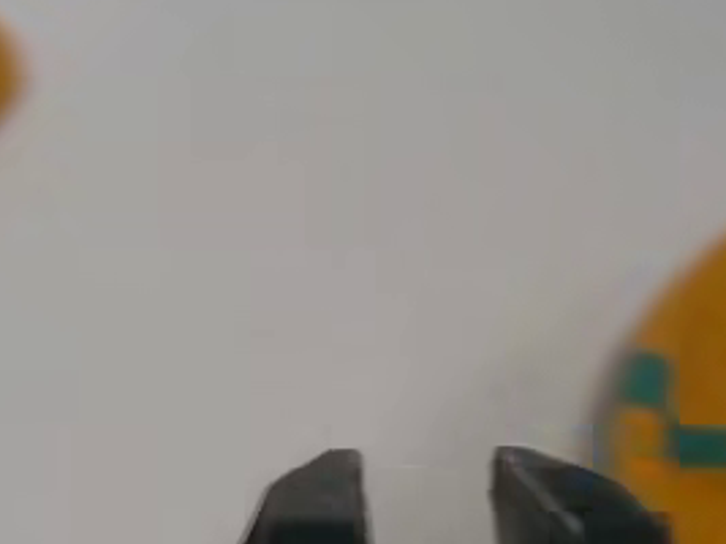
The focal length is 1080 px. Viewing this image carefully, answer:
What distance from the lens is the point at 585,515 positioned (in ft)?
0.252

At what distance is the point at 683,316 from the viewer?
0.558ft

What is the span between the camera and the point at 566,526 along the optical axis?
76mm

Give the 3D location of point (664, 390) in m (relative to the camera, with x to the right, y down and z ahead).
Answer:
(0.044, 0.018, 0.158)

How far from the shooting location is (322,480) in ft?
0.291

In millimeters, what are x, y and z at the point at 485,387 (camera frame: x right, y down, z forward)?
(19, 18, 165)

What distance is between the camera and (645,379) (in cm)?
15.9

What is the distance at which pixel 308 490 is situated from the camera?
3.37 inches

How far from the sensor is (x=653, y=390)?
6.19 inches

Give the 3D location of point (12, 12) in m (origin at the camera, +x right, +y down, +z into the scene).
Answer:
(-0.078, -0.057, 0.241)

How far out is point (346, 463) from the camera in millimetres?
95

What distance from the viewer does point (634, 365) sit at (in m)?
0.162
